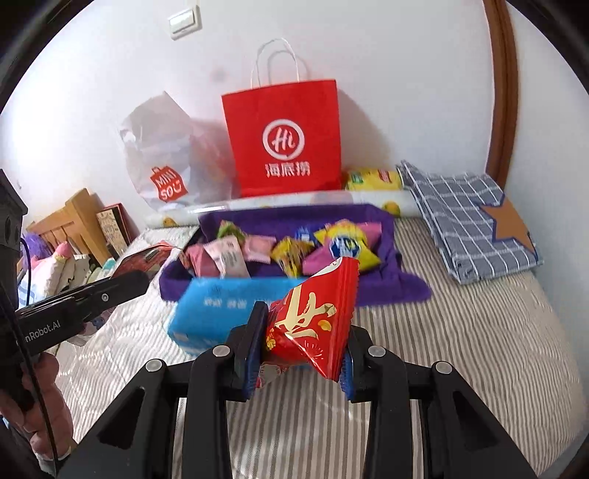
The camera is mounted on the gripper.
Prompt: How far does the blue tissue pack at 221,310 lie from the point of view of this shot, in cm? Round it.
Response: The blue tissue pack at 221,310 has a depth from the camera of 22 cm.

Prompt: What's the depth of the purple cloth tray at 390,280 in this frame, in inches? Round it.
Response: From where the picture was taken, the purple cloth tray at 390,280 is about 10 in away.

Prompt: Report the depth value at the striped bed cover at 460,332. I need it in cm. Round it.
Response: The distance between the lens and the striped bed cover at 460,332 is 22 cm.

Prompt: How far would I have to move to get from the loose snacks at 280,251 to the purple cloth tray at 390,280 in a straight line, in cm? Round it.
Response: The segment joining the loose snacks at 280,251 and the purple cloth tray at 390,280 has a length of 15 cm.

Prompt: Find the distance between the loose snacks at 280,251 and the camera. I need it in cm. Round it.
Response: The loose snacks at 280,251 has a depth from the camera of 31 cm.

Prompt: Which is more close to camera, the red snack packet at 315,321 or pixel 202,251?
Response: Of the two, the red snack packet at 315,321 and pixel 202,251, the one nearest the camera is the red snack packet at 315,321.

